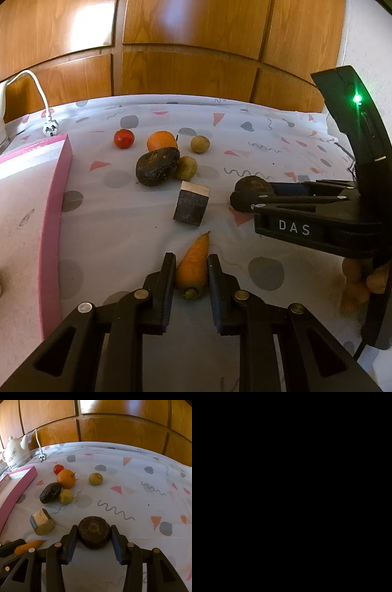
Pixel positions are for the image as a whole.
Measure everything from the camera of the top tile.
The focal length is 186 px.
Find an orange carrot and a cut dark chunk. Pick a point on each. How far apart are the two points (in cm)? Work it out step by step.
Orange carrot: at (194, 268), depth ≈ 10.8 cm
Cut dark chunk: at (191, 204), depth ≈ 13.6 cm
Difference across the image ≈ 4.0 cm
Depth difference = 13.6 - 10.8 = 2.8 cm
Distance = sqrt(difference across the image^2 + depth difference^2) = sqrt(4.0^2 + 2.8^2) = 4.9 cm
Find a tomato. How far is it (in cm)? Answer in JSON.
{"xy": [124, 138], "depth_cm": 22.2}
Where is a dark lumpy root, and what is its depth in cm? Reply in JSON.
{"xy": [156, 165], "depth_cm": 16.8}
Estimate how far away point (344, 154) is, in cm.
41.8
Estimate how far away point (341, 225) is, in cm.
6.6
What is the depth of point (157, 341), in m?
0.09
